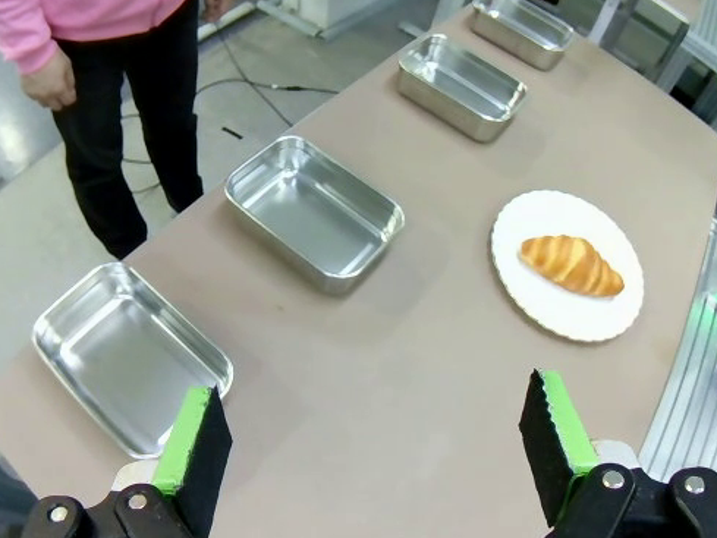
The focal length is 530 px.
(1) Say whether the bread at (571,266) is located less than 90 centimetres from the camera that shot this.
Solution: Yes.
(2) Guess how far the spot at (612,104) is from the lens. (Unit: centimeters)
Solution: 87.6 centimetres.
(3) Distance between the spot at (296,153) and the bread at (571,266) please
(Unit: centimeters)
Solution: 36.0 centimetres.
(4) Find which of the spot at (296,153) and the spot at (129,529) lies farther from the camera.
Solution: The spot at (296,153).
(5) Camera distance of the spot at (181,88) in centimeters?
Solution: 108.9 centimetres.
